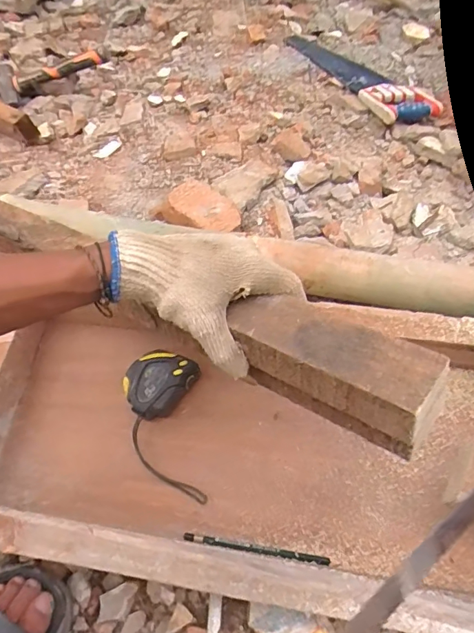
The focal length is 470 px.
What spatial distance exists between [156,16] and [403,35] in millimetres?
691

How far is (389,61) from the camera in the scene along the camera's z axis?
1104mm

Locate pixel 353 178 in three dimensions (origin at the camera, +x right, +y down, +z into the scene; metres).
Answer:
(0.216, -0.254, 0.878)

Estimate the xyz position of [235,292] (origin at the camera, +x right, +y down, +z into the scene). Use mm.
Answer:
(-1, -19, 381)

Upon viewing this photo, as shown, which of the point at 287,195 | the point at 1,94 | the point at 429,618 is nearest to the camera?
the point at 429,618

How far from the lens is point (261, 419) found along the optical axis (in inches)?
21.19

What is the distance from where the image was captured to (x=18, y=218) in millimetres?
613

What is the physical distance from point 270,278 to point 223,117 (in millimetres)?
737

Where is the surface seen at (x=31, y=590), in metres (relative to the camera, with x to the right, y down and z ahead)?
(-0.213, 0.284, 0.491)

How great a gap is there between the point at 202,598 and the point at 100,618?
110 mm

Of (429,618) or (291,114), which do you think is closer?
(429,618)

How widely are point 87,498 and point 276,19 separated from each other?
1261 millimetres

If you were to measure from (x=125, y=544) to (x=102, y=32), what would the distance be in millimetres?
1390

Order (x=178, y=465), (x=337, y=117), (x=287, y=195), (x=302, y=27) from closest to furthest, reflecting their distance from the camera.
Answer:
(x=178, y=465)
(x=287, y=195)
(x=337, y=117)
(x=302, y=27)

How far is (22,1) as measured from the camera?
1398 mm

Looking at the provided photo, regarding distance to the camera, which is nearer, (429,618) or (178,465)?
(429,618)

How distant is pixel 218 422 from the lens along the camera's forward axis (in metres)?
0.545

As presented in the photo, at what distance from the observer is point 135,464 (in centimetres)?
52.8

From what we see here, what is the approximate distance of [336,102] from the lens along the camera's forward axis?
101.6 centimetres

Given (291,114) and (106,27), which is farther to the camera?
(106,27)

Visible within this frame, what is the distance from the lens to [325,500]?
19.40 inches

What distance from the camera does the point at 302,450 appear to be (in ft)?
1.701

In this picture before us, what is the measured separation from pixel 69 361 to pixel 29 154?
1.998 ft
